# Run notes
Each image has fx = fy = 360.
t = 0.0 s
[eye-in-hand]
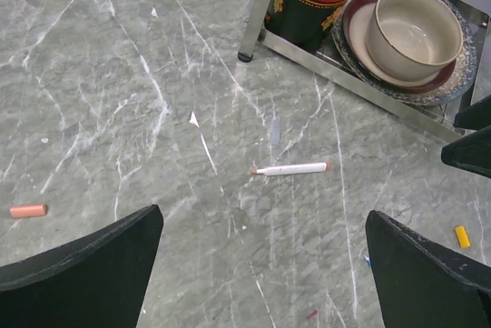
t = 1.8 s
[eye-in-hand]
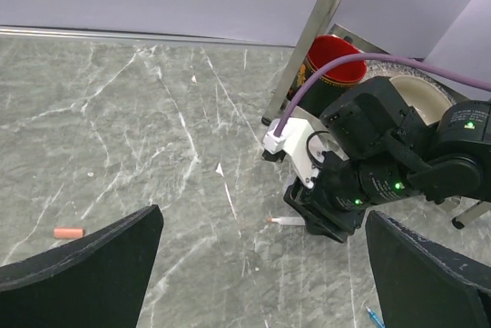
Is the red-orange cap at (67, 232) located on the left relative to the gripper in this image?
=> yes
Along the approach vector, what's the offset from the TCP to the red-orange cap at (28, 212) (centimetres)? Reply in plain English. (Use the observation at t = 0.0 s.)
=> 12.3 cm from the fingertips.
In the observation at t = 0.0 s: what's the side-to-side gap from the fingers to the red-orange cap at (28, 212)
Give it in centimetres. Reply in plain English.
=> For the red-orange cap at (28, 212): 26.1 cm to the left.
